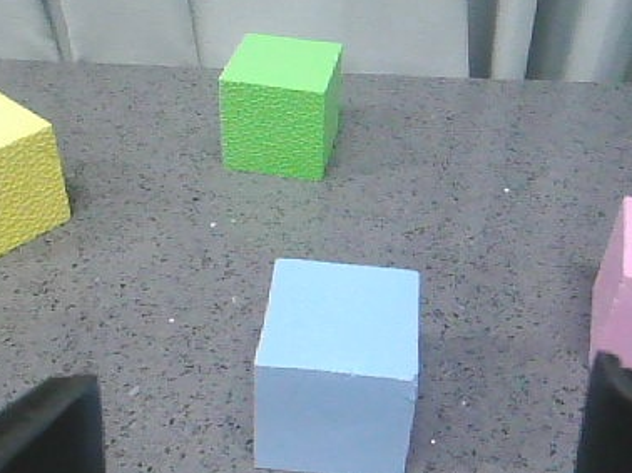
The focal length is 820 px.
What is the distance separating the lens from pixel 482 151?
51.8 cm

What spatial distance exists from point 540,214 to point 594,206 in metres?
0.035

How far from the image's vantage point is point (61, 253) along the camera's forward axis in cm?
42.9

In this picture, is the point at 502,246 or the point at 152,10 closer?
the point at 502,246

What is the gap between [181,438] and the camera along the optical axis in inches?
13.42

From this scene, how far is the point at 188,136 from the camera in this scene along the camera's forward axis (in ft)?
1.710

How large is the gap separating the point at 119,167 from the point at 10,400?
0.580 ft

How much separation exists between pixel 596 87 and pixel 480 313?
0.870 feet

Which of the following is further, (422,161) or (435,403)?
(422,161)

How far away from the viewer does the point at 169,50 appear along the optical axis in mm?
587

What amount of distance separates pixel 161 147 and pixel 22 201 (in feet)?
0.363

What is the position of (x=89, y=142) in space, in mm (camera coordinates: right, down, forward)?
(-139, -58, 511)

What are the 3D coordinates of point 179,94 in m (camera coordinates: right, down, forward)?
(-0.093, -0.097, 0.562)

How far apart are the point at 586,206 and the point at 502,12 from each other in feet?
0.576

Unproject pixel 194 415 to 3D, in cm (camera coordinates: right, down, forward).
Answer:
(-5.1, 7.6, 35.0)

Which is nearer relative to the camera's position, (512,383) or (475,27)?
(512,383)

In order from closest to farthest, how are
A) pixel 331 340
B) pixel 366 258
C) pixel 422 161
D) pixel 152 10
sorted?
pixel 331 340
pixel 366 258
pixel 422 161
pixel 152 10

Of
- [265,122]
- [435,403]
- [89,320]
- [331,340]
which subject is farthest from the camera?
[265,122]

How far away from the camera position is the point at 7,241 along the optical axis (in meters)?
0.425

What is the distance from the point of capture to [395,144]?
0.522 meters

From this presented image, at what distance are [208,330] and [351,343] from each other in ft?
0.357

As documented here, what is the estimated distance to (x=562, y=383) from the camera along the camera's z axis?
0.369 metres

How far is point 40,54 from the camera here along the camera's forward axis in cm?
59.1
